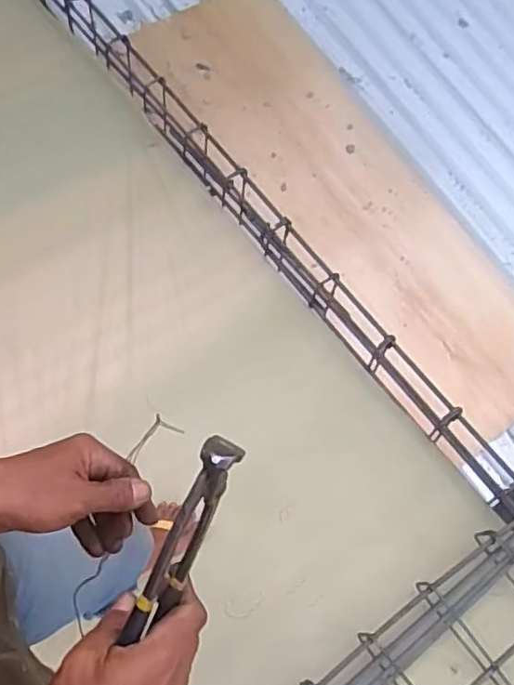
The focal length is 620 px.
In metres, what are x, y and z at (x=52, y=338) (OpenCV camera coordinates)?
(-0.525, -0.010, 1.585)

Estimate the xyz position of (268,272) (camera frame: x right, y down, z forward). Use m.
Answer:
(0.030, -0.190, 1.697)

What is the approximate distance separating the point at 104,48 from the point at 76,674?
214.6 centimetres

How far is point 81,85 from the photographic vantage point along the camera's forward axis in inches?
80.59

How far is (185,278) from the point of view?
1687 millimetres

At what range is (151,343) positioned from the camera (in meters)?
1.615

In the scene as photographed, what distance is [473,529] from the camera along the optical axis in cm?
135.2

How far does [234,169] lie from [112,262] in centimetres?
43.9

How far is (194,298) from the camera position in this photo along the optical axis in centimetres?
167.2

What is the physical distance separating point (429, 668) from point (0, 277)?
1.397 meters

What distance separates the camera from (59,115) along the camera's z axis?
195.2 centimetres

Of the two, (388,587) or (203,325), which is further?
(203,325)

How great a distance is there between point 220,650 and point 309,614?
0.196 meters

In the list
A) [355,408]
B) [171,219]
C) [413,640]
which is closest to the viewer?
[413,640]

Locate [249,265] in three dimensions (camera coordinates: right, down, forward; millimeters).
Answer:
(-21, -212, 1711)

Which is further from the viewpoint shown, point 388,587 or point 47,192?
point 47,192

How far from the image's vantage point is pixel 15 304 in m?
1.619

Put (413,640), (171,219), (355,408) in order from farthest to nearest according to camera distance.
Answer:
(171,219), (355,408), (413,640)

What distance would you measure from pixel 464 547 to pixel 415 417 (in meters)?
0.326

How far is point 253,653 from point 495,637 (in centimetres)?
50.5

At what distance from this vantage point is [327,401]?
1.568 metres

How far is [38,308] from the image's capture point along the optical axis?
161.9cm
